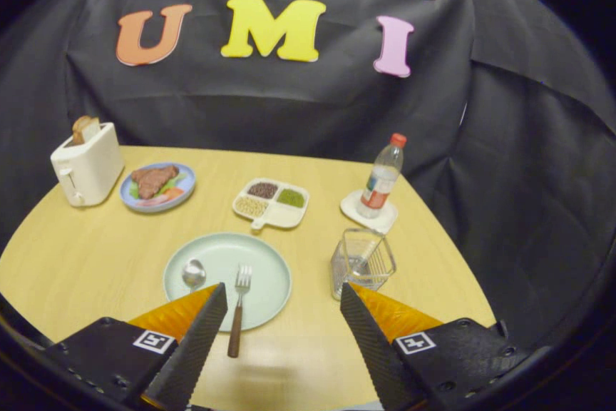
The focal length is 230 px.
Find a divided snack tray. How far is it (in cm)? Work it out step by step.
Position in the image: (271, 203)
Edges: (235, 198), (304, 213)
Size in pixels = √((304 − 235)² + (213 − 198)²) = 71 px
True size ≈ 16.3 cm
Depth = focal length × true size / size in pixels = 230 × 16.3 / 71 = 52.8 cm
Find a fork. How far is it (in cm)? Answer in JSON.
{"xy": [237, 308], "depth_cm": 28.3}
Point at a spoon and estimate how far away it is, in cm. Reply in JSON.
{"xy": [194, 274], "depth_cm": 32.1}
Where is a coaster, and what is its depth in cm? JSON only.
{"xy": [369, 213], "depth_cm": 52.0}
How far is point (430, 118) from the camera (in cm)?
79.5
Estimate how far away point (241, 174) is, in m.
0.651
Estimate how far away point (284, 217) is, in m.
0.492
